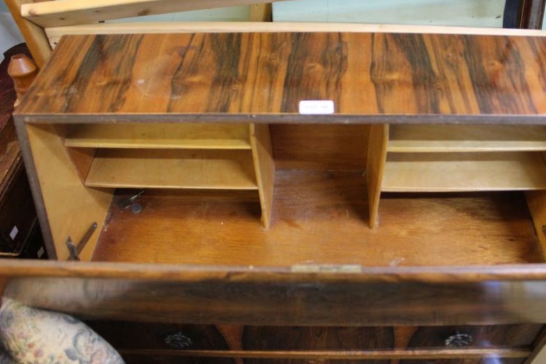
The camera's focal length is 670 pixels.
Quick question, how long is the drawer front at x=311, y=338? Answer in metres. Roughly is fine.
It's 0.62 m long.

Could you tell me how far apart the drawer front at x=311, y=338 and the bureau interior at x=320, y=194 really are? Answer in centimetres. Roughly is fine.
Best guess: 24 cm.

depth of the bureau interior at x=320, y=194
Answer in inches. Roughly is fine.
Around 42 in.

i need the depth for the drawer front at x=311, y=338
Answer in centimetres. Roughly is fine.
93 cm or so.

